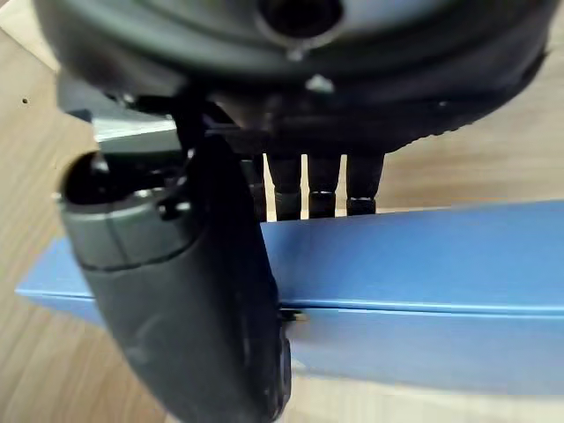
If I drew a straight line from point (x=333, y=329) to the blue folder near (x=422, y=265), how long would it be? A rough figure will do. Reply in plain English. Close to 37 mm.
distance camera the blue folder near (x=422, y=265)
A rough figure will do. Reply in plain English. Maybe 75 mm.
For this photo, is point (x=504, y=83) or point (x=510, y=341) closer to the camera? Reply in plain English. Point (x=504, y=83) sits closer.
